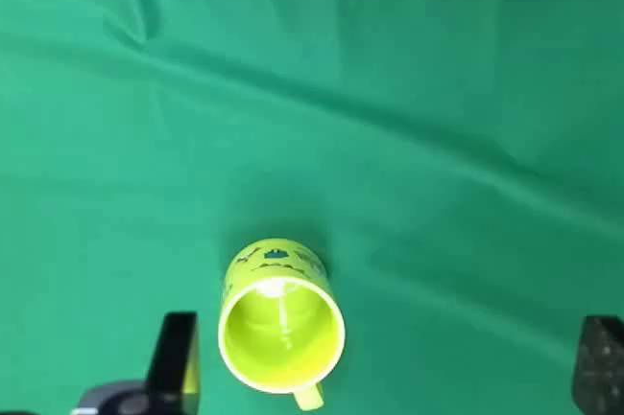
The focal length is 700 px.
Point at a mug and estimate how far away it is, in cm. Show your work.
Position in the image: (280, 331)
Endpoints: (274, 394), (293, 240)
Size in pixels = sqrt((293 - 274)**2 + (394 - 240)**2) = 155 px
Physical size ~ 11.7 cm
Distance = focal length * physical size / size in pixels = 700 * 11.7 / 155 = 52.8 cm
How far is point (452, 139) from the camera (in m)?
0.530
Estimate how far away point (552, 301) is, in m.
0.572
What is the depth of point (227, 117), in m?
0.522
